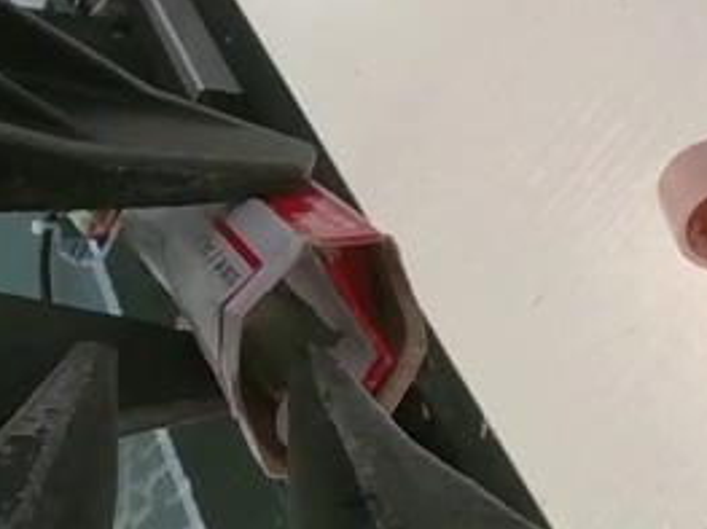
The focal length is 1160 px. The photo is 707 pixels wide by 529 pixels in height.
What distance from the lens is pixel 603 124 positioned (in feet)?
1.101

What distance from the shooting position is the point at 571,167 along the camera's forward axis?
1.126 feet

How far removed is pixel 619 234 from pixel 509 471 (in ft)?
0.268

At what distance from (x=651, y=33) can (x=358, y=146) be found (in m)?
0.128

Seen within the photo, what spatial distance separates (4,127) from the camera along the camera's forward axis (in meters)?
0.147

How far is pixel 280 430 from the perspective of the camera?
157 mm

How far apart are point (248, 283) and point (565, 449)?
0.682ft

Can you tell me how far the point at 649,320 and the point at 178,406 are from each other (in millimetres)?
178

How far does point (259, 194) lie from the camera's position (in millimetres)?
168

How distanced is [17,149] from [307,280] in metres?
0.042

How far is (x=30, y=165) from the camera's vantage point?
149 mm

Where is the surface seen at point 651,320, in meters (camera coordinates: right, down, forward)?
(0.078, 0.015, 0.322)

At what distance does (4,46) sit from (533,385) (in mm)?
218

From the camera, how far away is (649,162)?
0.322m

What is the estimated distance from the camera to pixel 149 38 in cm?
52.6

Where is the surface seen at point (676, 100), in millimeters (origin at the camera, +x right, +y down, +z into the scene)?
(84, -44, 316)

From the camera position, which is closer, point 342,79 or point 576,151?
point 576,151

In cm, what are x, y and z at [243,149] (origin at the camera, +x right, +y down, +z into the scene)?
(-1.7, -1.7, 17.1)

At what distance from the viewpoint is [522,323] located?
35.8 cm
